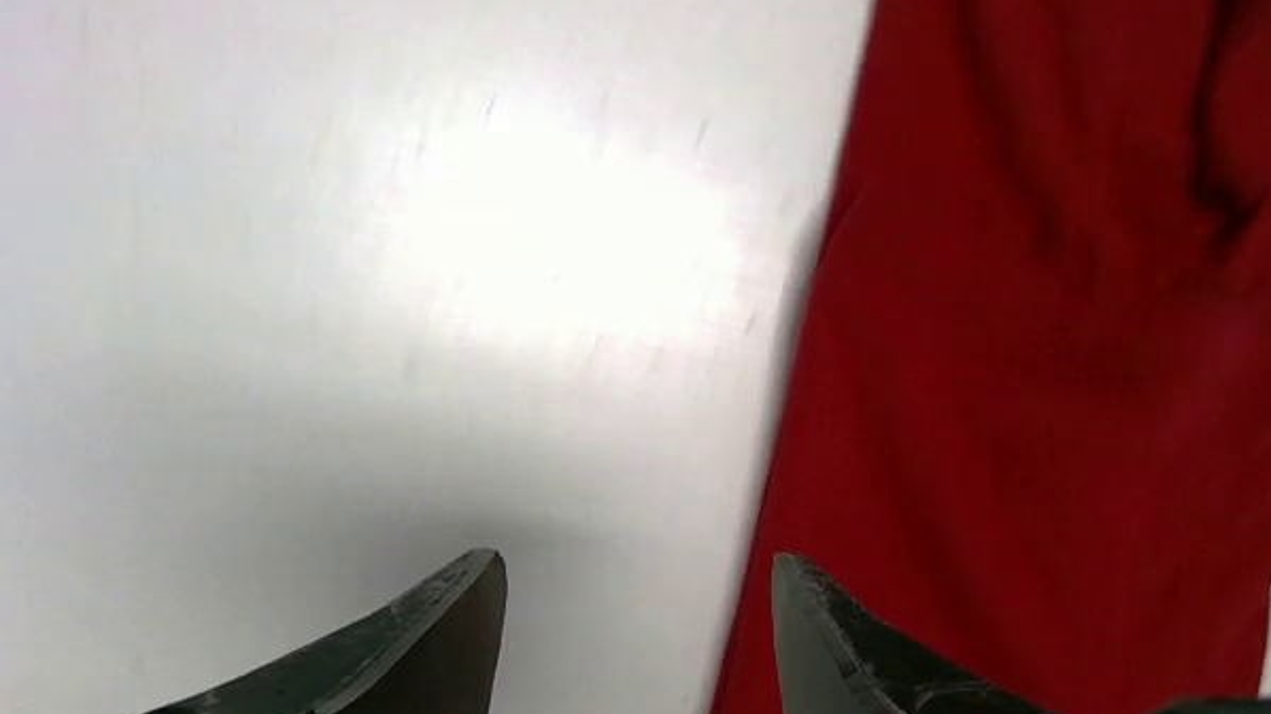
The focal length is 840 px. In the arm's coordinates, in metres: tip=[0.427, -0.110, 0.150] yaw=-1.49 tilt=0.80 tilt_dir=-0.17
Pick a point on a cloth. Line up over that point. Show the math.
Cloth: pixel (1089, 260)
Going straight down, the gripper lands at: (552, 486)
Gap right in the picture ≈ 0.187 m
Gap up in the picture ≈ 0.078 m
Picture right, in the arm's axes = (cos(yaw), sin(yaw)) = (cos(-1.49), sin(-1.49)) = (0.081, -0.997)
Picture up, in the arm's axes = (-sin(yaw), cos(yaw)) = (0.997, 0.081)
Move = gap right × picture right + gap up × picture up = 0.187 × (0.081, -0.997) + 0.078 × (0.997, 0.081) = (0.093, -0.180) m
New position = tip + move = (0.427, -0.110) + (0.093, -0.180) = (0.520, -0.290) m
Length of the move = √(0.093² + (-0.180)²) = 0.203 m
Lined up already (within 0.02 m)? 0.203 ≥ 0.02, so no
